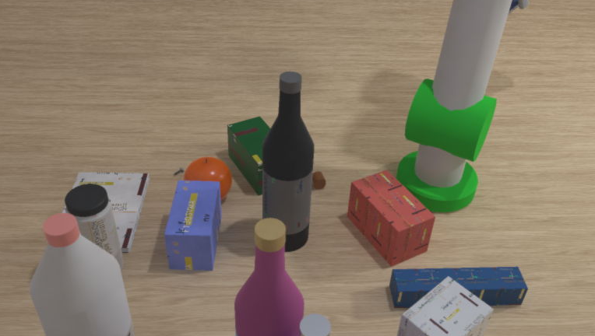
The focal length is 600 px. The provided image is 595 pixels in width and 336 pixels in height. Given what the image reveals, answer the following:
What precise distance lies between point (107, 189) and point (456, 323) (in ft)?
2.120

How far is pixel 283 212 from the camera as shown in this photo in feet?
2.999

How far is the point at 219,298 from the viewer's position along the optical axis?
89.3 centimetres

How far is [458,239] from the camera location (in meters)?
1.005

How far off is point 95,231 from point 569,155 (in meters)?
0.901

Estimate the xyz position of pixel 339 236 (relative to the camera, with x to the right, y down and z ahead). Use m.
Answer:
(0.070, 0.113, 1.001)

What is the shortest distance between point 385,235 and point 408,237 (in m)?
0.037

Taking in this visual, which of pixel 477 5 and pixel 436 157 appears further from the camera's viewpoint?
pixel 436 157

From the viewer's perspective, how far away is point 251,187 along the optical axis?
1087mm

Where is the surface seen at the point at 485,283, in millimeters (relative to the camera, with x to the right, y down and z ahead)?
(275, 169, 883)

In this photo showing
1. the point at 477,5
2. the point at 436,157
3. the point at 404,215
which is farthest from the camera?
the point at 436,157

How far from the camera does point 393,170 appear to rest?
3.736 ft

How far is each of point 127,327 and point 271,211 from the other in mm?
321

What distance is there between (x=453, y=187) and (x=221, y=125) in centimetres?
47.9

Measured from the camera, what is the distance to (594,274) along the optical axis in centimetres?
95.5

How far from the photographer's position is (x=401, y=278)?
34.80 inches

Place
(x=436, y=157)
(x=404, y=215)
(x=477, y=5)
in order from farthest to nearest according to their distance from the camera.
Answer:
(x=436, y=157) > (x=404, y=215) > (x=477, y=5)

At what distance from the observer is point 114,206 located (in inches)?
40.14

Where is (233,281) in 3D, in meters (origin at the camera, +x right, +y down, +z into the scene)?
(-0.097, 0.172, 0.919)

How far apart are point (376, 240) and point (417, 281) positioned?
112mm

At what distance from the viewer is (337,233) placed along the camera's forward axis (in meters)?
1.005
